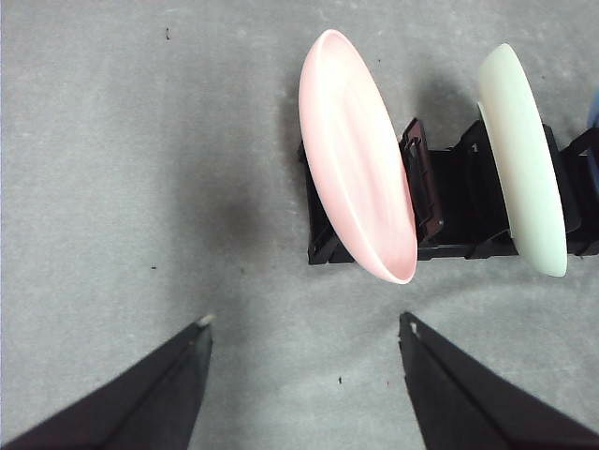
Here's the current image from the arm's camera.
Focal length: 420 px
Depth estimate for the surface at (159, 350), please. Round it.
10 centimetres
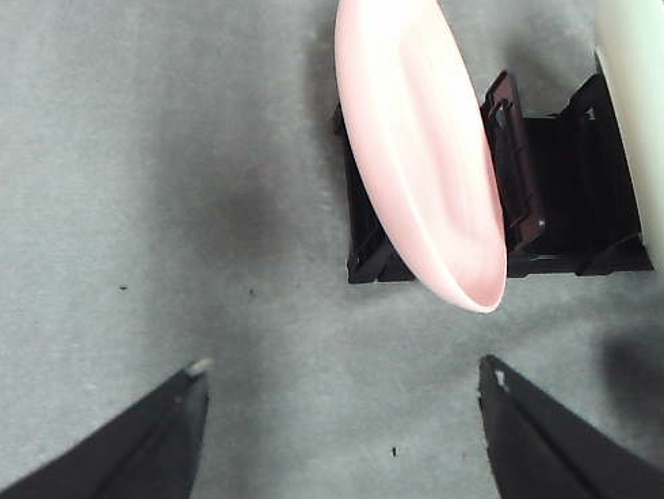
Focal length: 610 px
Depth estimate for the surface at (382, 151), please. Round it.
24 centimetres
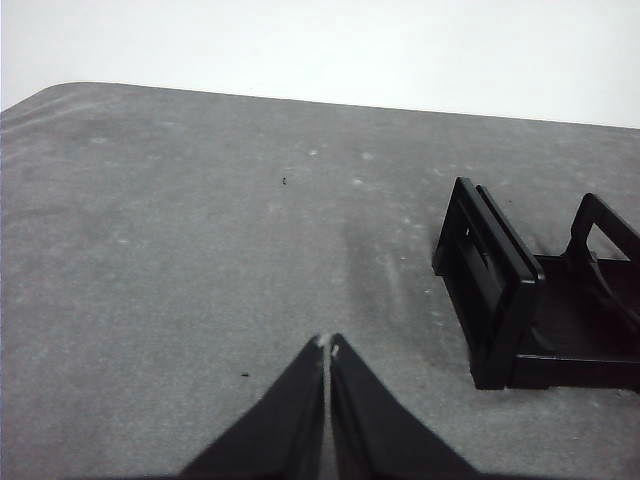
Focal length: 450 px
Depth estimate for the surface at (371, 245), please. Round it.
38 centimetres
